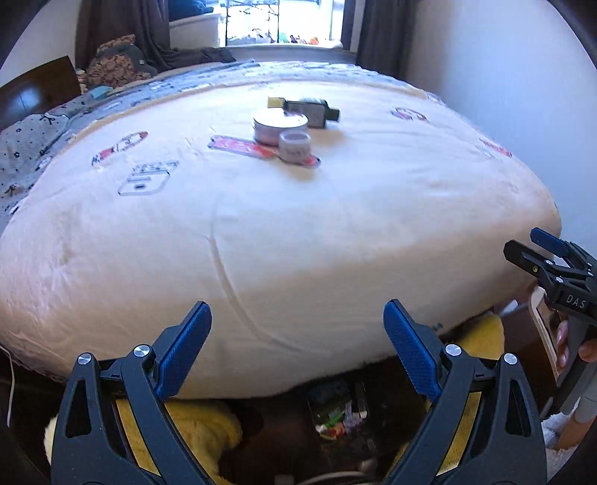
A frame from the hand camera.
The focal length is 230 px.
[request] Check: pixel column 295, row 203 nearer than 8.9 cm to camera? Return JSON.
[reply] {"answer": false}
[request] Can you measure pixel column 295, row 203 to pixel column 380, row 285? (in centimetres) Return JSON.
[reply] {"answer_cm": 9.2}
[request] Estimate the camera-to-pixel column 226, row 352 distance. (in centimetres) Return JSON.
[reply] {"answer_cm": 14.1}
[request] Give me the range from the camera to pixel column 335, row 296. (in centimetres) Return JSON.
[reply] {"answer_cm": 15.3}
